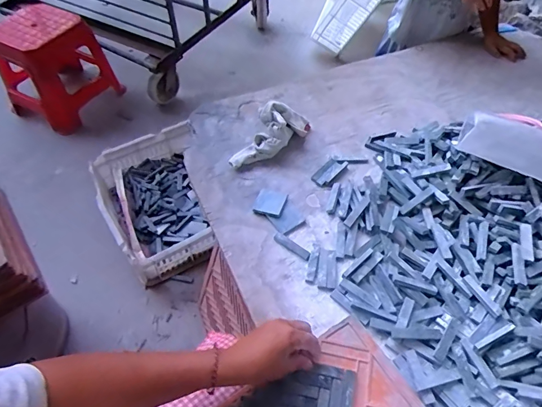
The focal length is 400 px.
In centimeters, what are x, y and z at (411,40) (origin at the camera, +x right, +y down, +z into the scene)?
(35.8, -41.6, 100.6)

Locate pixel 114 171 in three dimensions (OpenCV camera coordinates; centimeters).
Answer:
(-44.3, -9.0, 112.0)

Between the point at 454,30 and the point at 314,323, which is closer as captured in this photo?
the point at 314,323

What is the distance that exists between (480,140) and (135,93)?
107.4 centimetres

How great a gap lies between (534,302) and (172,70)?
1151 millimetres

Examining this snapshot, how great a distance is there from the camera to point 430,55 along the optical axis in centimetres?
97.5

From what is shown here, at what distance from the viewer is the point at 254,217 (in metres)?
0.682

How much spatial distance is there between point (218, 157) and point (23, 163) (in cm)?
70.9

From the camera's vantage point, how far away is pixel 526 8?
1.147 m

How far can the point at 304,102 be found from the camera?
84.9cm

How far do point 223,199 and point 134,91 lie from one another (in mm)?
800

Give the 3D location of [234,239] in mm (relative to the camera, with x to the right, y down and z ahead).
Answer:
(-62, 60, 659)

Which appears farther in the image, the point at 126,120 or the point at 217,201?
the point at 126,120

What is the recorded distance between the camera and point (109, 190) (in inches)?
44.09

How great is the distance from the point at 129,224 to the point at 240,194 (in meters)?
0.503

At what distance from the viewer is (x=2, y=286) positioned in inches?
23.14

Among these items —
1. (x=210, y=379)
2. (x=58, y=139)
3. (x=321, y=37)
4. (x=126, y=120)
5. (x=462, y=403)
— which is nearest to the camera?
(x=210, y=379)

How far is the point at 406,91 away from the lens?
0.887m

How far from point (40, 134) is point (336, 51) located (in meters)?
1.178

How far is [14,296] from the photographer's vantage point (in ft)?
2.005

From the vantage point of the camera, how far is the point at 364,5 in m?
1.488

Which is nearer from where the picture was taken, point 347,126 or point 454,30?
point 347,126

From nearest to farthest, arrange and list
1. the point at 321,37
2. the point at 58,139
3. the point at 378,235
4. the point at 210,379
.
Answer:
the point at 210,379
the point at 378,235
the point at 58,139
the point at 321,37
